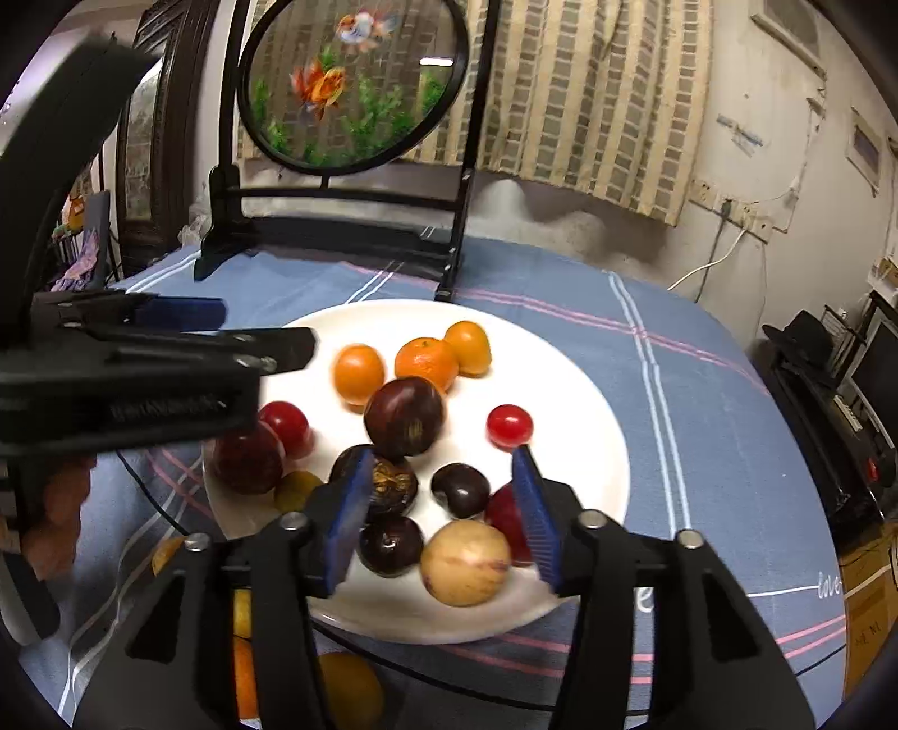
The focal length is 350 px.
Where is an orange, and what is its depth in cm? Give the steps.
Position in the image: (466, 338)
Endpoints: (457, 322), (483, 374)
Apparent size = √((483 - 457)² + (374 - 322)²) = 58 px
Physical size ≈ 4.3 cm
Depth = focal length · physical size / apparent size = 350 · 4.3 / 58 = 25.9 cm
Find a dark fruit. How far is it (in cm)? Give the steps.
Position in the image: (459, 487)
Endpoints: (444, 508), (478, 471)
Apparent size = √((478 - 444)² + (508 - 471)²) = 50 px
Physical size ≈ 2.5 cm
Depth = focal length · physical size / apparent size = 350 · 2.5 / 50 = 17.5 cm
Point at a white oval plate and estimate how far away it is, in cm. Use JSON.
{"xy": [578, 445], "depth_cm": 21.0}
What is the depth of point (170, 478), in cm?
15.8
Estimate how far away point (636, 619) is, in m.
0.123
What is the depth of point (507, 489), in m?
0.149
